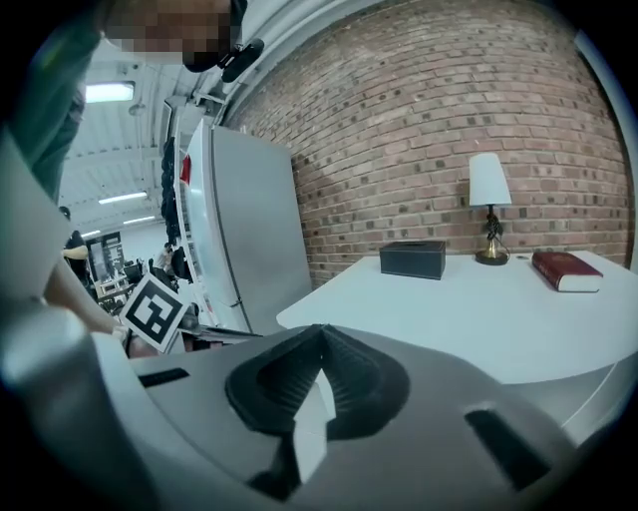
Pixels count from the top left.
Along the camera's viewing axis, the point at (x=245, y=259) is 63.0 cm out.
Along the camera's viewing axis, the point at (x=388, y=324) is 26.4 cm out.
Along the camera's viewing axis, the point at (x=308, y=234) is 100.6 cm out.
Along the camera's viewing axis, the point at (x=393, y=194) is 64.2 cm out.
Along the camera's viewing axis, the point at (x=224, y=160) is 53.7 cm out.
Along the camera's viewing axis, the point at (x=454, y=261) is 47.1 cm out.
